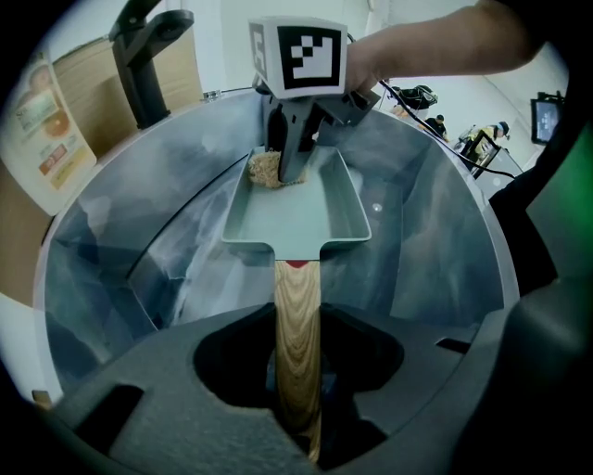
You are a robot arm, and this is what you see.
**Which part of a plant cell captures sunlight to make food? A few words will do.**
The chloroplast

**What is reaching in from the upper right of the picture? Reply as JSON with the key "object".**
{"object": "a person's bare arm"}

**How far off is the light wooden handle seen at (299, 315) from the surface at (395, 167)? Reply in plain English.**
Straight-line distance, the surface at (395, 167) to the light wooden handle seen at (299, 315): 296 millimeters.

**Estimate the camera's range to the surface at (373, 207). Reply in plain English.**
The camera is separated from the surface at (373, 207) by 209 millimeters.

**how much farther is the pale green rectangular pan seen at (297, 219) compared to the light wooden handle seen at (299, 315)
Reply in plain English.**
The pale green rectangular pan seen at (297, 219) sits deeper in the scene than the light wooden handle seen at (299, 315), by 94 millimeters.

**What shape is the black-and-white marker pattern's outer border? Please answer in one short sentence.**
Its outer border is roughly square.

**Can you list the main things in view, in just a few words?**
Scoop, gripper, patterned marker, arm, cardboard, people

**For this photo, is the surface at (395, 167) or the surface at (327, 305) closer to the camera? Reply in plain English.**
Weighing the surface at (395, 167) against the surface at (327, 305) for camera distance, the nearer is the surface at (327, 305).

